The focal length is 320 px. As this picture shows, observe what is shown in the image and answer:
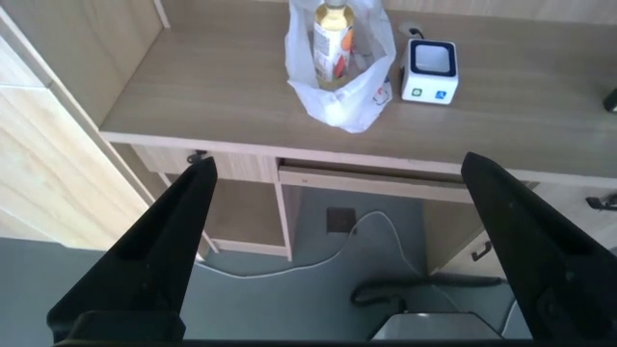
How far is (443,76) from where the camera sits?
0.553 m

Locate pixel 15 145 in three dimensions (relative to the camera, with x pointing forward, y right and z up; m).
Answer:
(0.591, -0.527, 0.064)

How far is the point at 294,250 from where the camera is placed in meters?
1.142

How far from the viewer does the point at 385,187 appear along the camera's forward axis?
2.050ft

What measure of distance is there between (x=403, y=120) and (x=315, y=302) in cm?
70.8

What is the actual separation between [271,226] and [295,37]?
667 mm

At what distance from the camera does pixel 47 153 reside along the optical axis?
0.607 meters

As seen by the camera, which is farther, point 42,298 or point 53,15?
point 42,298

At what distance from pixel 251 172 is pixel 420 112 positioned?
0.337m

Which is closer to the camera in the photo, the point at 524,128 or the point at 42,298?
the point at 524,128

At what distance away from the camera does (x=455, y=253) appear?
873 mm

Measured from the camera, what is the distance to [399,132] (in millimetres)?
552

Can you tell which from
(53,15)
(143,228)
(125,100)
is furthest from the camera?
(125,100)

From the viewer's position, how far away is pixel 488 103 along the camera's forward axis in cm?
59.3

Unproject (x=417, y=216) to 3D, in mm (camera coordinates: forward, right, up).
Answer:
(1204, 428, -139)

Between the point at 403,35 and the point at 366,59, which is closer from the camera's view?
the point at 366,59

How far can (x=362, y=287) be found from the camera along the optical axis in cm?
106.4

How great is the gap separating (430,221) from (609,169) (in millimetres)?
633

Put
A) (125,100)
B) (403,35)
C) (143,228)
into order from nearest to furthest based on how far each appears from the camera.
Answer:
(143,228) → (125,100) → (403,35)

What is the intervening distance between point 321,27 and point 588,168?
48.8 centimetres

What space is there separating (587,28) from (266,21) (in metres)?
0.743

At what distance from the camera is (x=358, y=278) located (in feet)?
3.561

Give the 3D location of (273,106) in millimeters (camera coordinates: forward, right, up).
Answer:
(588, -56, 133)
